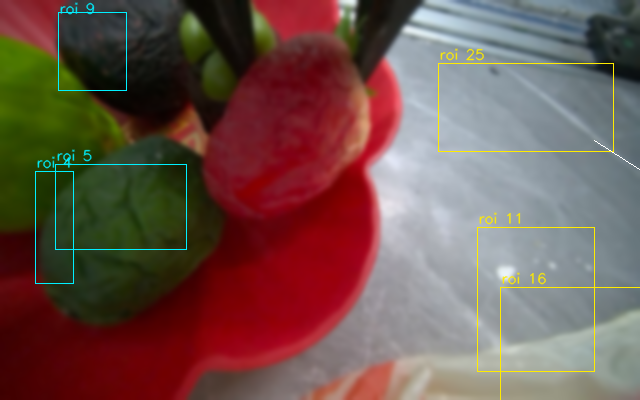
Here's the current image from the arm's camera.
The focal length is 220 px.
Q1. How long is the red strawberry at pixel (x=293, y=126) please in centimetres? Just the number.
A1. 6.3

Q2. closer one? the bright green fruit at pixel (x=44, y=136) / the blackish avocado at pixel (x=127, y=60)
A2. bright green fruit

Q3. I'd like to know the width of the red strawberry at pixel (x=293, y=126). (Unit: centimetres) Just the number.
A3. 4.4

